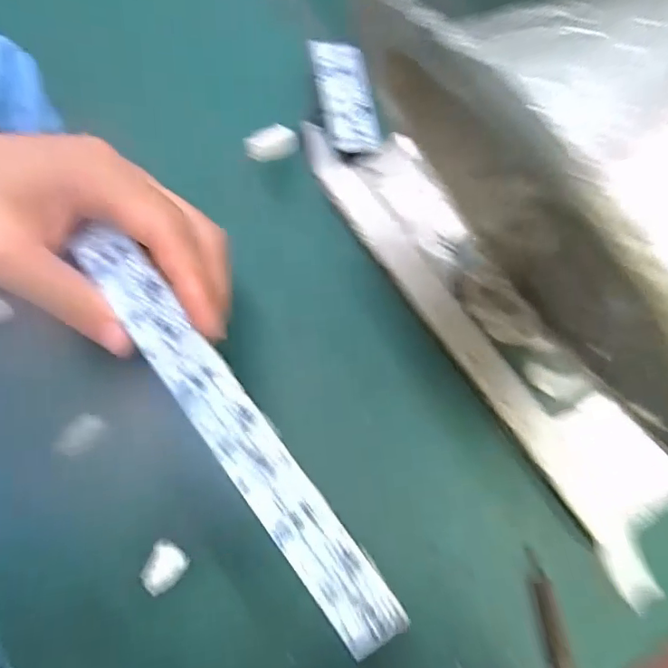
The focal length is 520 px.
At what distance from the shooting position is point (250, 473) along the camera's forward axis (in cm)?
19.7

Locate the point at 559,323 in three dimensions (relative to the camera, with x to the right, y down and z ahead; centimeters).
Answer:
(10.0, -0.5, 23.3)

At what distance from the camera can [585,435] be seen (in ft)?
0.80

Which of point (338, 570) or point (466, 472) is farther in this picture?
point (466, 472)

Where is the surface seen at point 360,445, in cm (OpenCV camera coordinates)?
(1.4, 5.7, 26.6)

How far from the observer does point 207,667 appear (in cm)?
22.9

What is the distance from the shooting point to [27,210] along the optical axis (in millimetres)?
197

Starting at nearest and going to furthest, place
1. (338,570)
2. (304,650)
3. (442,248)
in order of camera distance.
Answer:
(338,570)
(304,650)
(442,248)

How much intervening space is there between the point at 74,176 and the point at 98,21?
1.404ft

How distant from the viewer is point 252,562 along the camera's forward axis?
0.24m

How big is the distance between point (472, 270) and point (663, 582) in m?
0.16

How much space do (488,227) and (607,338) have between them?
6.7 cm

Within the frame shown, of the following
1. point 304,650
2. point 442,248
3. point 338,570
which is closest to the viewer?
point 338,570

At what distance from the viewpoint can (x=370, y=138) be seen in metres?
0.28

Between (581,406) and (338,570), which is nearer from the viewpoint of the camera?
(338,570)

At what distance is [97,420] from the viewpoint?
0.801 ft

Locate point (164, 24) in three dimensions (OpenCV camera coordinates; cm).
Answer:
(-16.8, -30.5, 51.8)

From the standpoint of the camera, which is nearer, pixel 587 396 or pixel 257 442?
pixel 257 442

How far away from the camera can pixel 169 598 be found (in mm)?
239

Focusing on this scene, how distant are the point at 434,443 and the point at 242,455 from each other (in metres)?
0.10

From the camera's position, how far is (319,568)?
0.19m

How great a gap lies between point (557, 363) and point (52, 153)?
23.5cm

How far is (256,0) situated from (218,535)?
461mm
